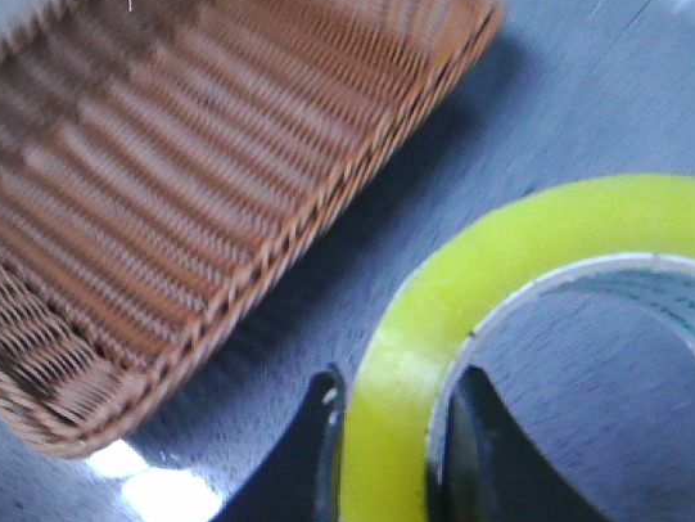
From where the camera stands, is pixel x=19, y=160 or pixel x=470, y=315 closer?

Pixel x=470, y=315

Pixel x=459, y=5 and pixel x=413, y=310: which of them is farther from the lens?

Pixel x=459, y=5

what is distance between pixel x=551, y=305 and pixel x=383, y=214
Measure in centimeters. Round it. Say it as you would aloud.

Eleven centimetres

